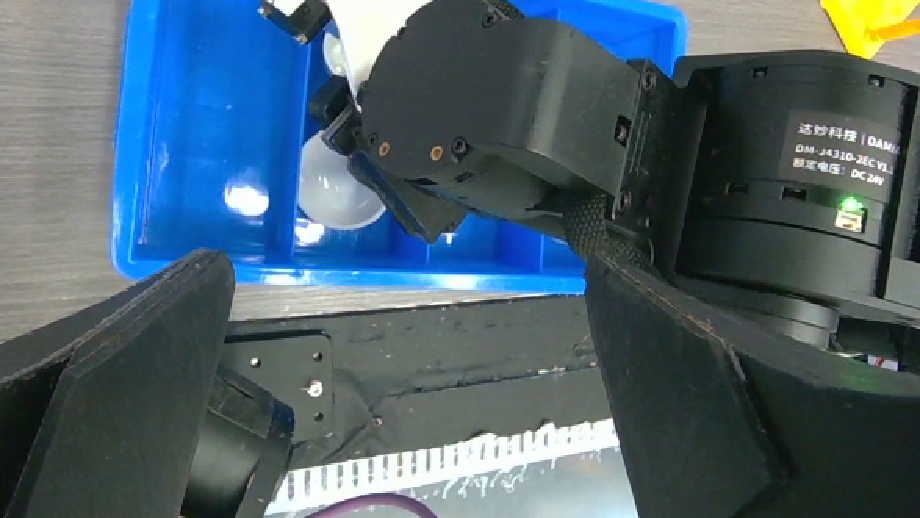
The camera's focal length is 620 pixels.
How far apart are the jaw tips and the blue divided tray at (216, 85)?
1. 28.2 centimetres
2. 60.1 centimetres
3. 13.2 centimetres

1. 28.2 centimetres

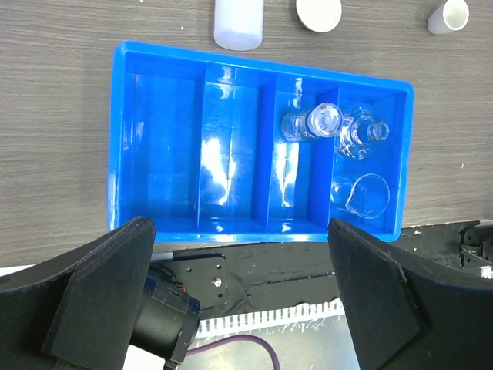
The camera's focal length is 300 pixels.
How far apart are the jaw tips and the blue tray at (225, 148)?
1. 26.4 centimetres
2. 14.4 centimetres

1. 26.4 centimetres

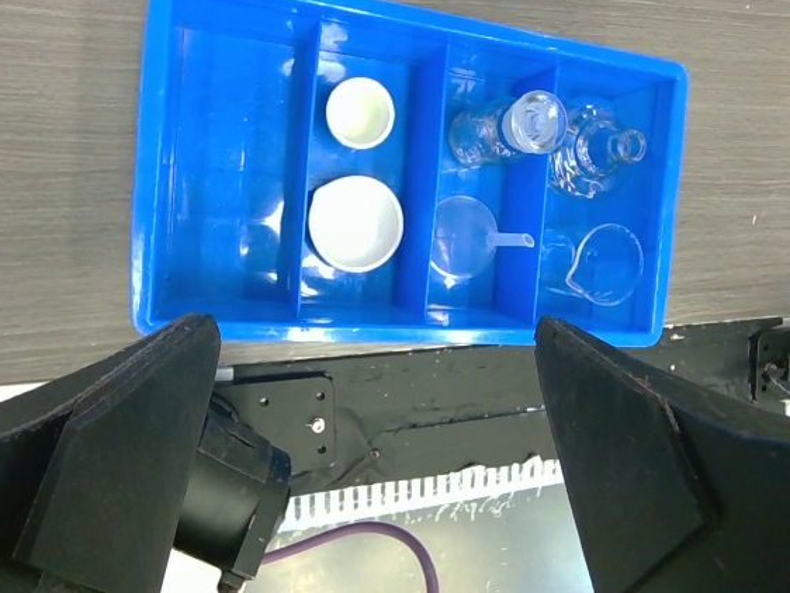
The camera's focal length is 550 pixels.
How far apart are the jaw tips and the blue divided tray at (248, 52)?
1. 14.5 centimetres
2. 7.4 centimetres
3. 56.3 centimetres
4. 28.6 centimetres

4. 28.6 centimetres

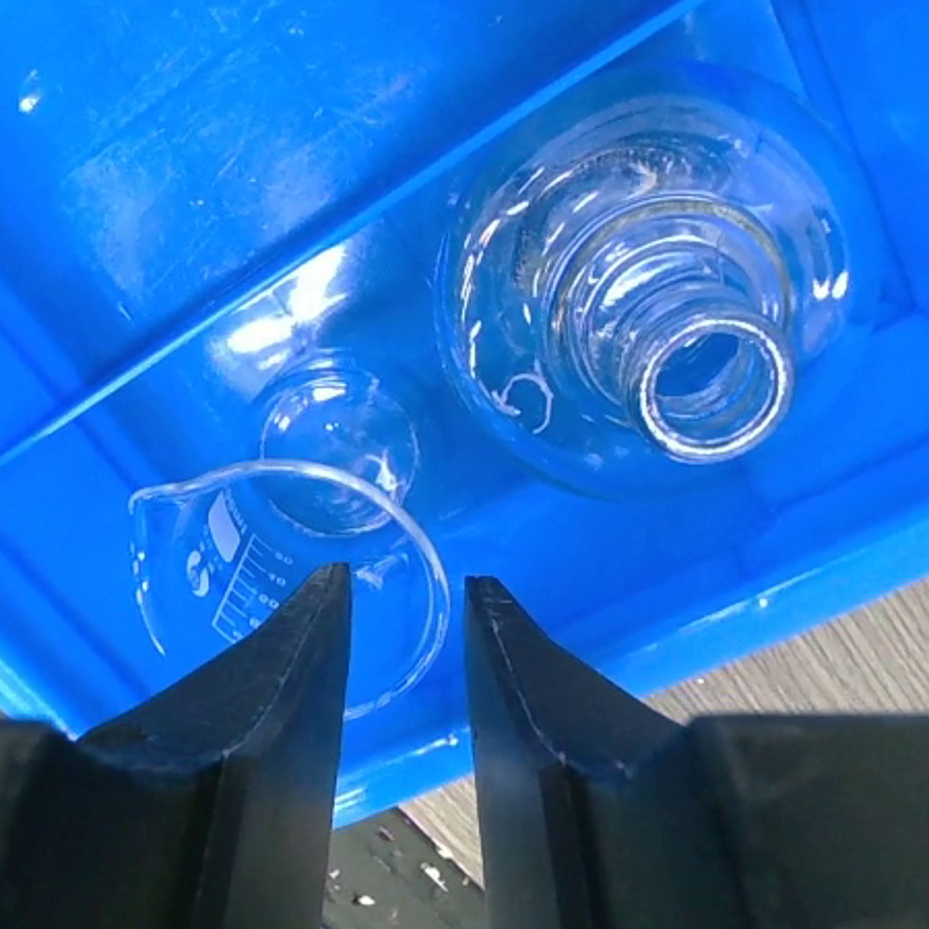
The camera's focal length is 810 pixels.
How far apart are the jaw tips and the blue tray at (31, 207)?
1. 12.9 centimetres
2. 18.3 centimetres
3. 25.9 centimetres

1. 12.9 centimetres

